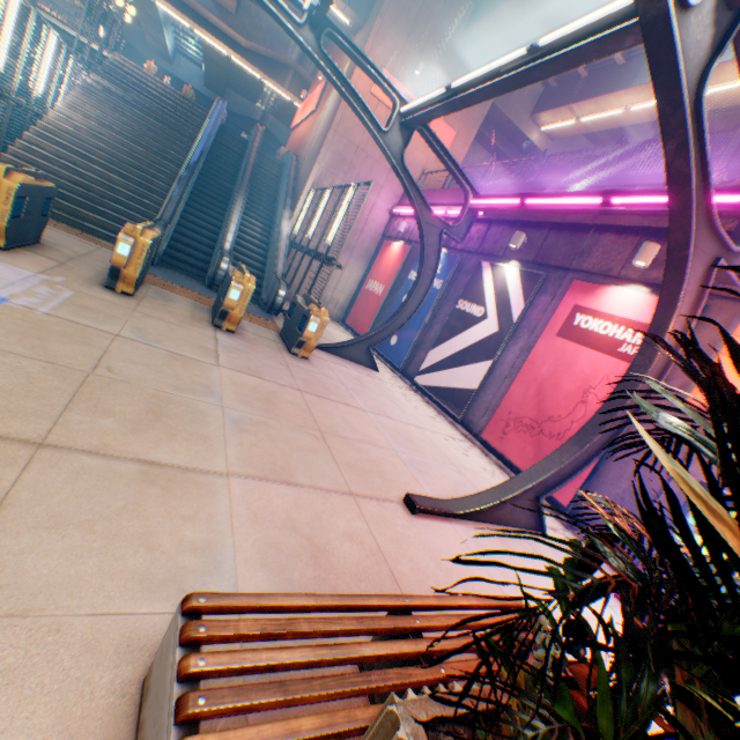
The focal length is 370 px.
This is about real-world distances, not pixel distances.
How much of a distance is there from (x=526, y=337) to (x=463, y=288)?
10.5ft

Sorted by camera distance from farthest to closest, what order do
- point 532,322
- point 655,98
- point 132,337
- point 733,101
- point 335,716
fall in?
point 733,101
point 532,322
point 132,337
point 655,98
point 335,716

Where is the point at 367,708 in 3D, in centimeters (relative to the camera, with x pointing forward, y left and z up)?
(169, 1, -155)

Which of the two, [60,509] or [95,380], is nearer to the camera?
[60,509]

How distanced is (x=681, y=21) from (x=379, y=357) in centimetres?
1169

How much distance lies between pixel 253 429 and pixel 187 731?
3.63 m

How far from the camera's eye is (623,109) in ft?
51.8

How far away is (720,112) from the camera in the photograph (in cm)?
1597

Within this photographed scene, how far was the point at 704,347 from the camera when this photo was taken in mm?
6227

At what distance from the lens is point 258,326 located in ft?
33.6

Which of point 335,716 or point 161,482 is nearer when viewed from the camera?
point 335,716

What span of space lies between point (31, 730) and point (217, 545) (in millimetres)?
1363

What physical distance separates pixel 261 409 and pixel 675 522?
16.4 feet

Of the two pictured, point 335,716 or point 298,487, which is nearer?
point 335,716

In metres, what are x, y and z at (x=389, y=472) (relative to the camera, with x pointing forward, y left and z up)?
(5.60, -0.29, -1.55)

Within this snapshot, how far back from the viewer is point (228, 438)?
4.38 meters

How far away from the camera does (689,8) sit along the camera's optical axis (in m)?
3.59

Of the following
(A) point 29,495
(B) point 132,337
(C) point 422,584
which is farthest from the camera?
(B) point 132,337

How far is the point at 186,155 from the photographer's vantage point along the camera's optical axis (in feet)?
49.3

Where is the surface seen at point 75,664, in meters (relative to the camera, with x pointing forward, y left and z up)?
(1.85, 1.47, -1.47)

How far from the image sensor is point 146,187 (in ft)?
42.6

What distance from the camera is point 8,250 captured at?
6602 millimetres

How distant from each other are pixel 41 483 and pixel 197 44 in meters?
47.1
